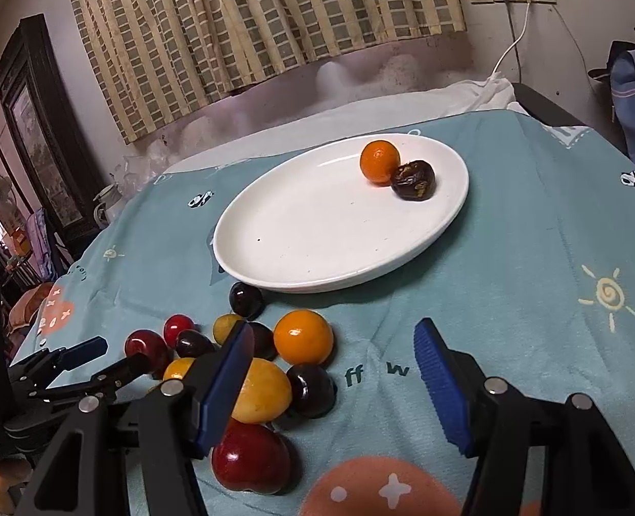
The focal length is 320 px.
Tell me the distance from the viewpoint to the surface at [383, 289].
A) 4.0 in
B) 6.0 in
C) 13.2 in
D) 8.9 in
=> D) 8.9 in
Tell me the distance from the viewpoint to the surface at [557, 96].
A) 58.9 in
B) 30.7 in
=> B) 30.7 in
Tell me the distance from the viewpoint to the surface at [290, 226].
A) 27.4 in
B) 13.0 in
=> B) 13.0 in
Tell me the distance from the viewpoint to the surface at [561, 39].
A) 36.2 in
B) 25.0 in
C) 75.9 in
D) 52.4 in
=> B) 25.0 in
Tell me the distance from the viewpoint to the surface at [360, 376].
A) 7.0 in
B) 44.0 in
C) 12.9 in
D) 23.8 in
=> A) 7.0 in
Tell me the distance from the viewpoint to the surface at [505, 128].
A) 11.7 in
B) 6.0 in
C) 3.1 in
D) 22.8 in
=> A) 11.7 in
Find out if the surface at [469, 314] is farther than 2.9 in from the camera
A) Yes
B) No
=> A) Yes
